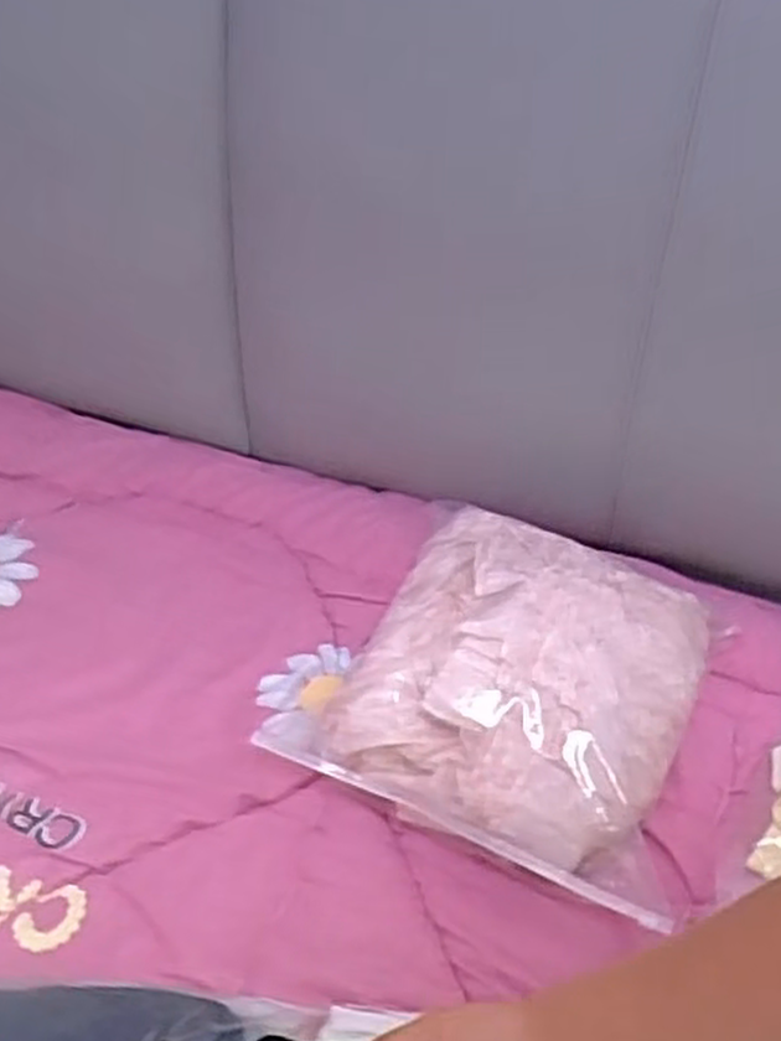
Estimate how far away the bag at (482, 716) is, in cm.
83.8
